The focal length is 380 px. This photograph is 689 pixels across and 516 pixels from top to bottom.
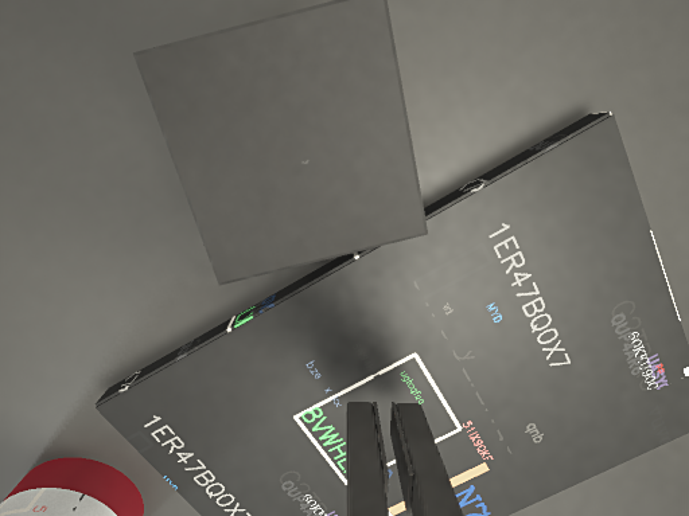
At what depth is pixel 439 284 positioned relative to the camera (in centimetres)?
13.6

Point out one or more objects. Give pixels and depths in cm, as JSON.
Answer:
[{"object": "book", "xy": [448, 327], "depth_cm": 14.2}, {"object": "block", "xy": [289, 136], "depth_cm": 8.1}]

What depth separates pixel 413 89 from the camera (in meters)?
0.13

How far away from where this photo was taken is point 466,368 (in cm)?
14.8

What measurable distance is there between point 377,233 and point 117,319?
0.11m

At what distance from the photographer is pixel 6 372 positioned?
150 millimetres

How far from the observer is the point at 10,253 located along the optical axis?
136 millimetres

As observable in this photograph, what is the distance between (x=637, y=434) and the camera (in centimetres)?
16.3

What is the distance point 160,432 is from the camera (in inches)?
5.88

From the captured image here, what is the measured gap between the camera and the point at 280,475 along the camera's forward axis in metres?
0.16

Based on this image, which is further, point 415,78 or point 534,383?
point 534,383

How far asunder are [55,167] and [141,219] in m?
0.03

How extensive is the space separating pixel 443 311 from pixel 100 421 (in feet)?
0.48

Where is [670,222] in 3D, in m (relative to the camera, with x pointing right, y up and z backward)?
(0.124, 0.014, -0.146)

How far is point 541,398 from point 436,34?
0.461 ft

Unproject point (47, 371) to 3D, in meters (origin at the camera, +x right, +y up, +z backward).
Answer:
(-0.117, -0.045, -0.151)

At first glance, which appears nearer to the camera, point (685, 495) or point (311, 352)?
point (311, 352)

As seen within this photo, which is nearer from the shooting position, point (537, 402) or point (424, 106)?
point (424, 106)
